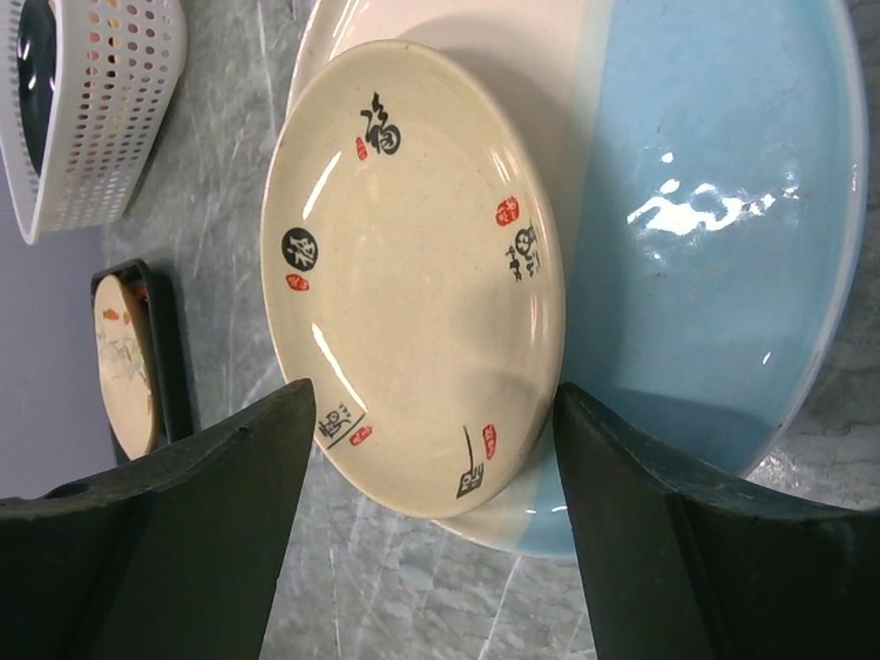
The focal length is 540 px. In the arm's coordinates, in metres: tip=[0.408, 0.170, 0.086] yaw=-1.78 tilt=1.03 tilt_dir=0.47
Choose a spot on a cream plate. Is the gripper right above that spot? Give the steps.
Cream plate: at (414, 261)
Where the gripper would land: (488, 380)
Offset right in the picture ≈ -0.035 m
Offset up in the picture ≈ 0.035 m
Picture right, in the arm's axes = (cos(yaw), sin(yaw)) = (cos(-1.78), sin(-1.78)) = (-0.208, -0.978)
Picture up, in the arm's axes = (-sin(yaw), cos(yaw)) = (0.978, -0.208)
Move = offset right × picture right + offset up × picture up = -0.035 × (-0.208, -0.978) + 0.035 × (0.978, -0.208) = (0.042, 0.027) m
New position = tip + move = (0.408, 0.170) + (0.042, 0.027) = (0.450, 0.197) m
Length of the move = √(0.042² + 0.027²) = 0.050 m
Lined up (within 0.02 m)? 0.050 ≥ 0.02, so no
